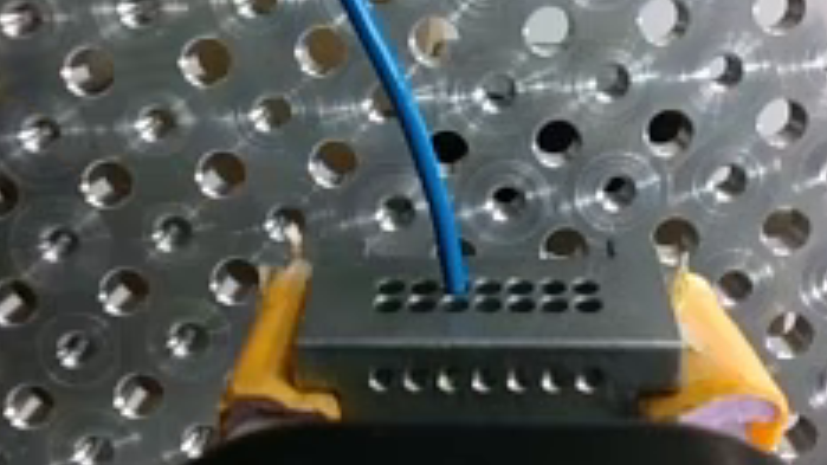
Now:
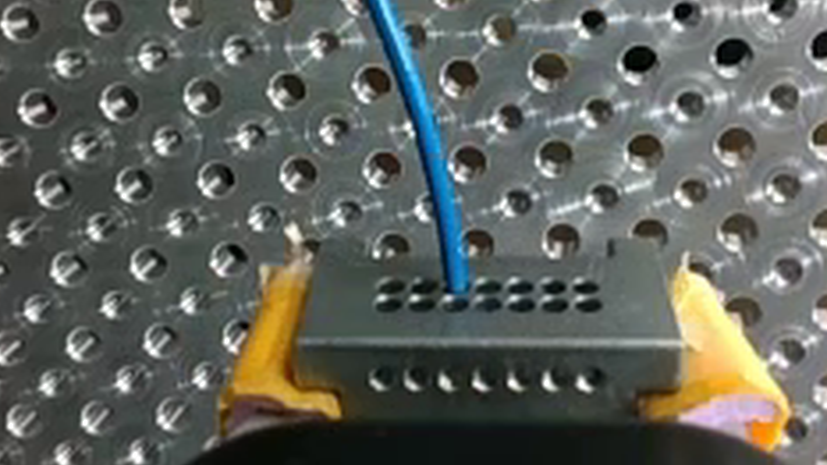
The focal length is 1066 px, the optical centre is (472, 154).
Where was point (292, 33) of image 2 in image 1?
[20, 231]
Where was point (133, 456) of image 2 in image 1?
out of view
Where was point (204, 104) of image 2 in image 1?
out of view
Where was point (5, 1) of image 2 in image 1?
out of view
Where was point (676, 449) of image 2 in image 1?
on the gripper
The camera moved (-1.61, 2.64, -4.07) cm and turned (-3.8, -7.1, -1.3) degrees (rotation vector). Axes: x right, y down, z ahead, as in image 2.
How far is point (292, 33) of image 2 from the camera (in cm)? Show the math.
Same point in image 1: (20, 231)
Lens distortion: small
With the camera's turn undone = (20, 231) rotated by (3.8, 7.1, 1.3) degrees = (169, 150)
Parallax in x = 169 − 292 = -123 px
Pixels from centre = 169 − 472 = -303 px
Depth = (focal length × move right − pixels from centre × move ahead) / parallax = (1066 × (-1.61) − (-303) × (-4.07)) / (-123) = (-1716.26 − 1233.21) / (-123) = -2949.47 / (-123) = 24.0 cm
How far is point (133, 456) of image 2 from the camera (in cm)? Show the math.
Same point in image 1: out of view, so can't triangulate
Depth ≈ 27.5 cm
